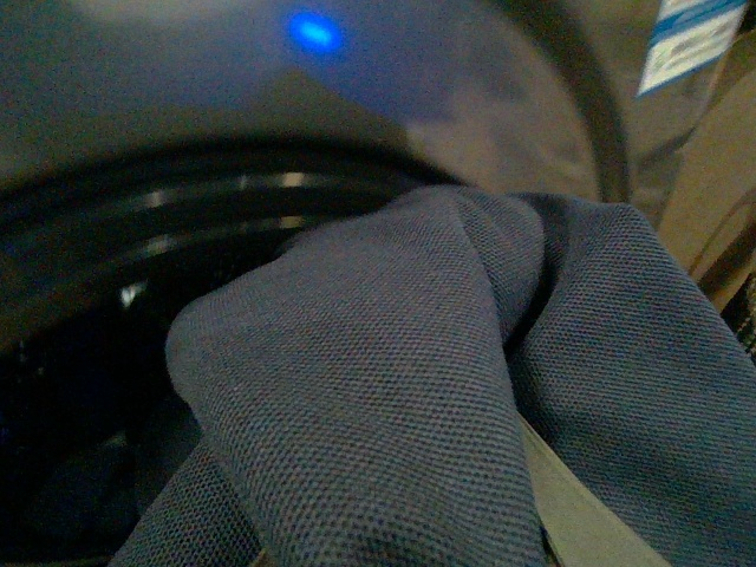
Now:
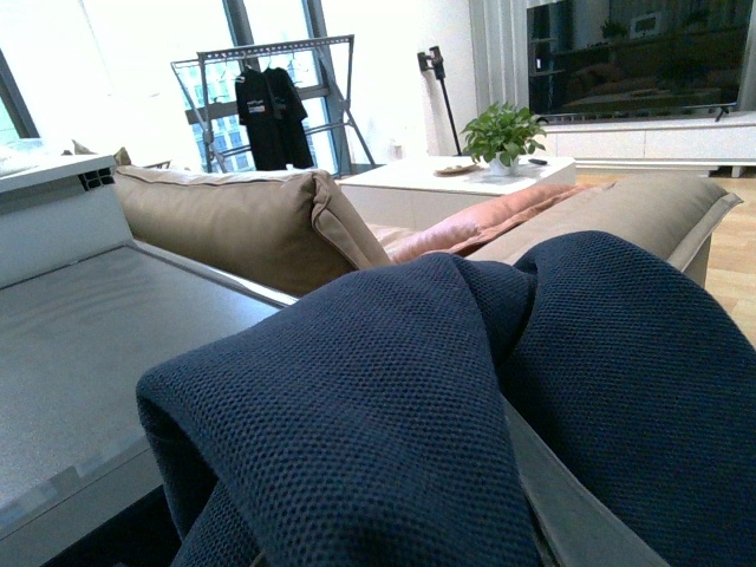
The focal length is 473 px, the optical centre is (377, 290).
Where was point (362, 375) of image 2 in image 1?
moved
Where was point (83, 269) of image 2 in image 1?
out of view
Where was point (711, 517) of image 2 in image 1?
moved
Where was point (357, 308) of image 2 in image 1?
moved
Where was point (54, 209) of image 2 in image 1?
out of view
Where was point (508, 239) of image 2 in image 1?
out of view
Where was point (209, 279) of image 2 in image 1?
out of view
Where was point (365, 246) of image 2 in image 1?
out of view
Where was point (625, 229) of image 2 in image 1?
out of view
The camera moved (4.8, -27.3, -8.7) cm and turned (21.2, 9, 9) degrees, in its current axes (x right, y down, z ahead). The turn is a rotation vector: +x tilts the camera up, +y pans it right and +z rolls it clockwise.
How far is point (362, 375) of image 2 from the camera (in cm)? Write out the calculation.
In image 1: it moved, so can't triangulate
Depth ≈ 6.5 cm
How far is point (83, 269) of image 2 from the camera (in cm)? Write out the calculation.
In image 1: out of view, so can't triangulate
Depth ≈ 57.8 cm
